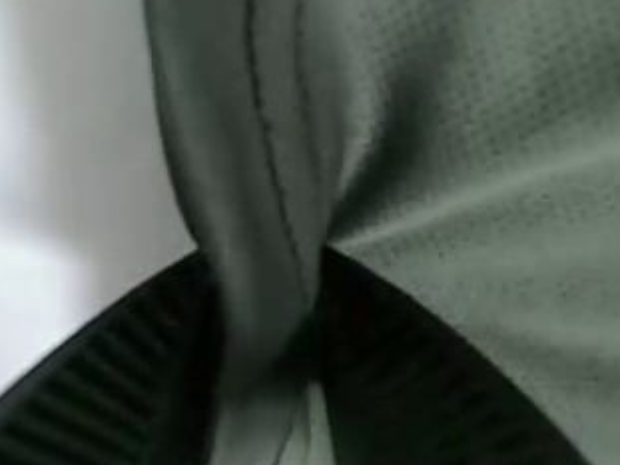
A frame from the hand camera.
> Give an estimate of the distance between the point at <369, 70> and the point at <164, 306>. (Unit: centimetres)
4.1 cm
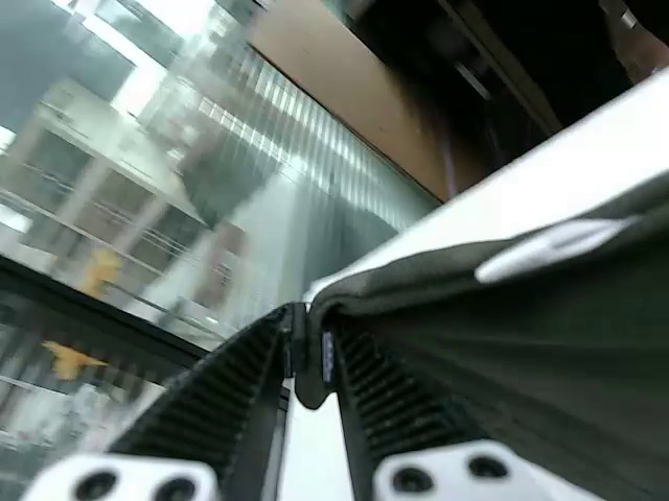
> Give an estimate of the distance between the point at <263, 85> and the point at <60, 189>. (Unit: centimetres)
88.9 cm
